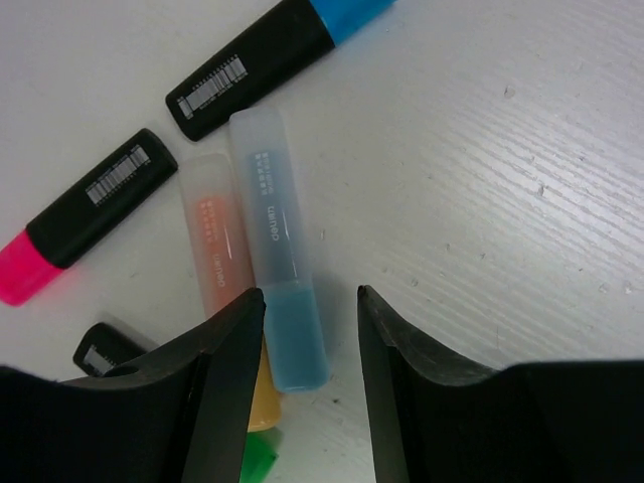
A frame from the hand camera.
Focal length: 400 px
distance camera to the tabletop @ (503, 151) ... 0.15 m
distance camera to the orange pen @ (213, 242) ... 0.17 m
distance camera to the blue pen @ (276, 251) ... 0.16 m
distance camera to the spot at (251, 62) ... 0.16 m
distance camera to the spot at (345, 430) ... 0.17 m
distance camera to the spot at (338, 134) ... 0.16 m
